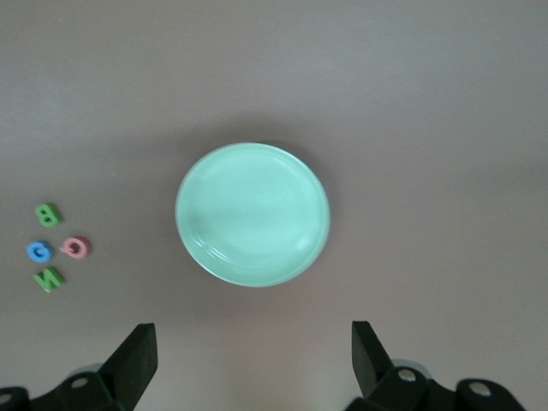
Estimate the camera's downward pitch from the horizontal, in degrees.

73°

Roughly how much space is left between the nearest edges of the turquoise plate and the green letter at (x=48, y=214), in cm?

17.5 cm

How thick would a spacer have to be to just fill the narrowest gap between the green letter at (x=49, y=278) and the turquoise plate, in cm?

21.1 cm

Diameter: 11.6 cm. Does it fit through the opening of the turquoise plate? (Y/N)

Y

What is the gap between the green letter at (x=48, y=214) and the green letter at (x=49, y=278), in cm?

6.8 cm

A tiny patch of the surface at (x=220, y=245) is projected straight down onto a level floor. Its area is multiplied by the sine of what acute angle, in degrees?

80°

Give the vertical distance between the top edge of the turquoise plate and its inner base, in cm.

2.2 cm

